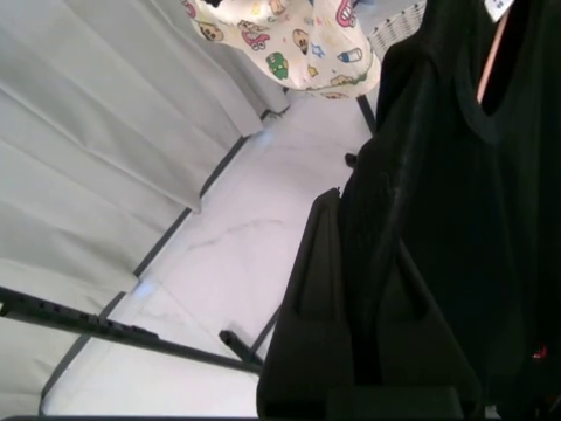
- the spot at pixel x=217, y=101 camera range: 153cm
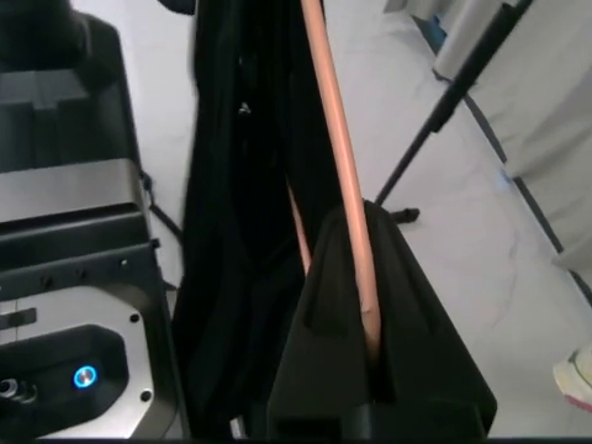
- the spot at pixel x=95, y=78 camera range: 43cm
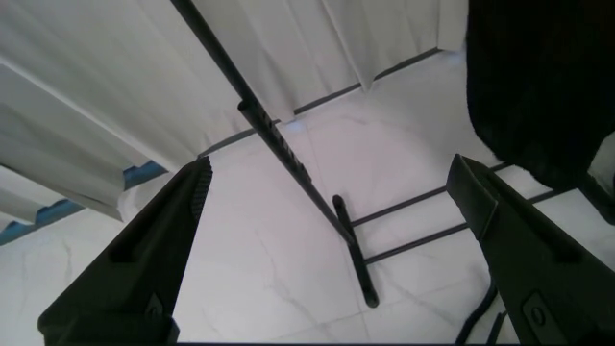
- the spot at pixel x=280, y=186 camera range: 135cm
